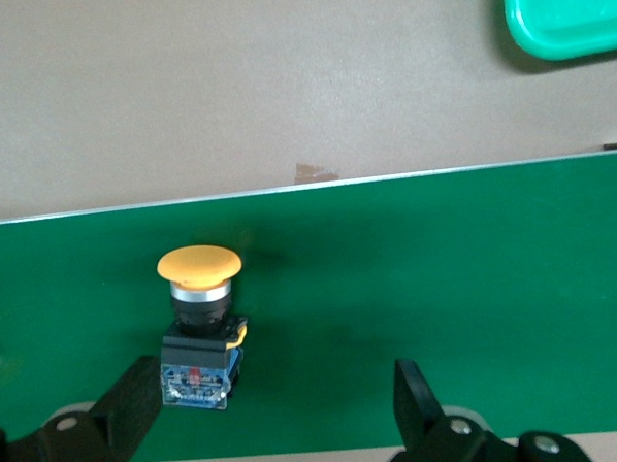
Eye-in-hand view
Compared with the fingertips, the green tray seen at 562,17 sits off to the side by 170 mm to the right.
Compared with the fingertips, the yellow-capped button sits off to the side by 40 mm to the left.
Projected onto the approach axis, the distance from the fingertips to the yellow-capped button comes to 27 mm.
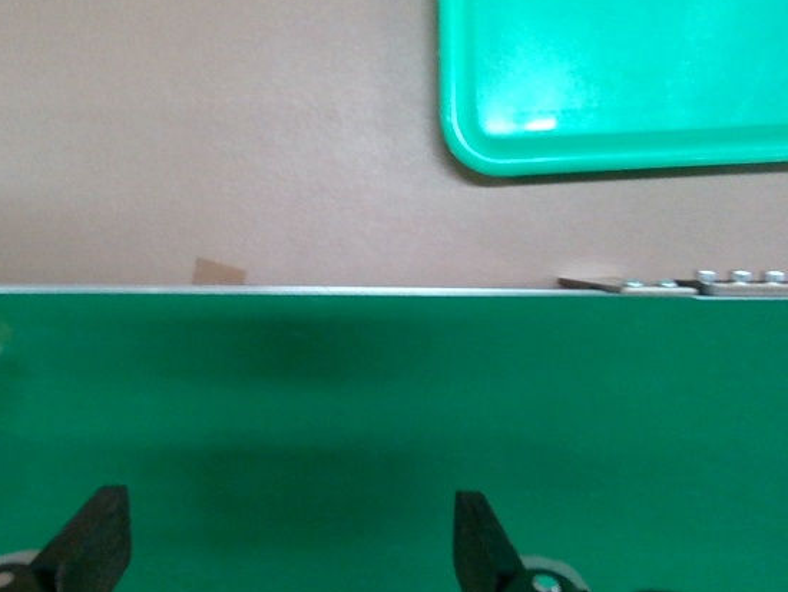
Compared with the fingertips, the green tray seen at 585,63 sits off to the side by 144 mm to the right.
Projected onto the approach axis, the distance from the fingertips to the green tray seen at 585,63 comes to 143 mm.
